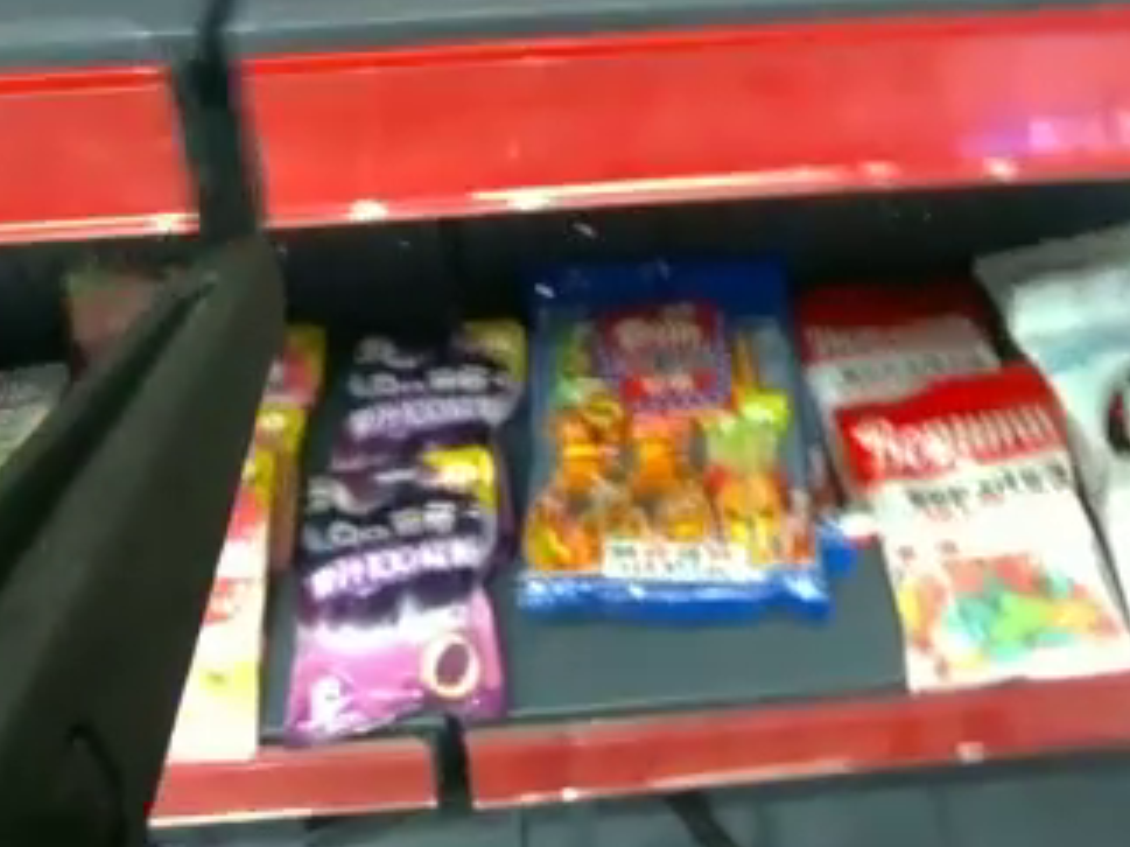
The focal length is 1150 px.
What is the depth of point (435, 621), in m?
0.579
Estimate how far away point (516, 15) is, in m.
0.257
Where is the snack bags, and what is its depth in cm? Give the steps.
Position in the image: (666, 453)
Edges: (533, 441), (813, 441)
Size in pixels = 813 - 533 = 280 px
True size: about 15.5 cm
Depth = focal length * true size / size in pixels = 1150 * 15.5 / 280 = 63.7 cm
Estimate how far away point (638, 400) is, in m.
0.648
